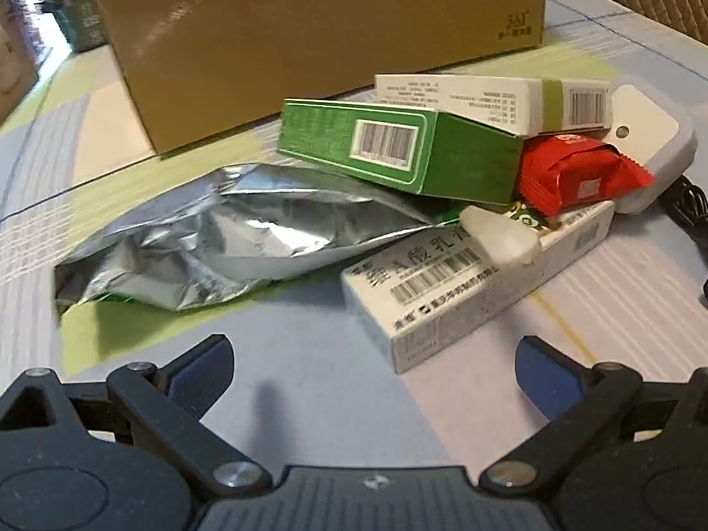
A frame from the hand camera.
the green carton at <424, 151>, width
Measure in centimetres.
About 2.9 cm across.
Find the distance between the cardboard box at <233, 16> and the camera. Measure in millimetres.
About 258 mm from the camera.
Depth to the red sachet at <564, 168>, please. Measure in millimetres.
Roughly 176 mm.
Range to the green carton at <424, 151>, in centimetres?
15.8 cm.
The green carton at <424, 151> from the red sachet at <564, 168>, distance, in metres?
Looks like 0.062 m.
